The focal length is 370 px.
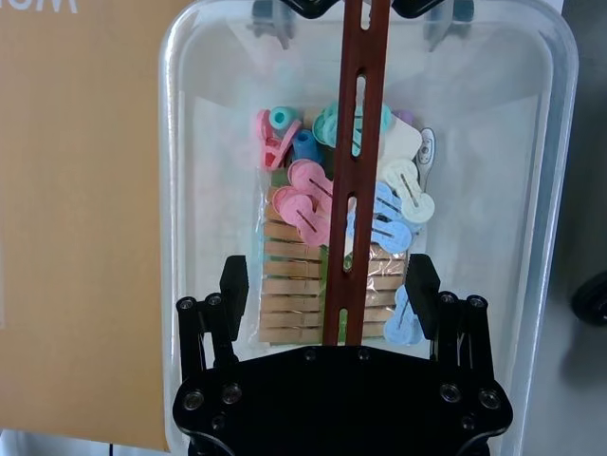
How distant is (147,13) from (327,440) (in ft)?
1.335

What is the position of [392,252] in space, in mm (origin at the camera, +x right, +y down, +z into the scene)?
(75, 20, 309)

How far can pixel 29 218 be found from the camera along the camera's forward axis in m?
0.410

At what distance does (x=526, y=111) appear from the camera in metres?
0.190

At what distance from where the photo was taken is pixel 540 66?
17.5cm

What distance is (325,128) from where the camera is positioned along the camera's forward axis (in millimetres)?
297

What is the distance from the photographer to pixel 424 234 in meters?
0.337

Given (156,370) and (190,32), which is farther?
(156,370)

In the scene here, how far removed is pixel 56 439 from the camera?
1.971 ft

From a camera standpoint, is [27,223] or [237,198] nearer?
[237,198]

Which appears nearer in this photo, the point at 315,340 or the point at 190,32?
the point at 190,32

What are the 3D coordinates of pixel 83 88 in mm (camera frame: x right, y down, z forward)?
(-224, -144, 379)

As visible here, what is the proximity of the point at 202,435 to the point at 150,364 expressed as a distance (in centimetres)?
37.5

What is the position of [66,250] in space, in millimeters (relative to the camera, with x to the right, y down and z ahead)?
(-264, 24, 414)

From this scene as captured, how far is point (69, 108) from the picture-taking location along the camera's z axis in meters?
0.384

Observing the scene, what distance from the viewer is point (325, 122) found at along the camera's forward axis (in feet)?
0.978

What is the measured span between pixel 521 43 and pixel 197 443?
0.705 feet

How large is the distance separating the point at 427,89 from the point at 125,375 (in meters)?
0.439

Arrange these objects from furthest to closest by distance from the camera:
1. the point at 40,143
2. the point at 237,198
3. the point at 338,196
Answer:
the point at 40,143, the point at 237,198, the point at 338,196

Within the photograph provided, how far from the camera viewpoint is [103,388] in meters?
0.441

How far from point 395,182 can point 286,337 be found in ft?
0.540

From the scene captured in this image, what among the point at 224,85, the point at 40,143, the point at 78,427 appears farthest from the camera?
the point at 78,427

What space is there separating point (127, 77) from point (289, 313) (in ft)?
0.935
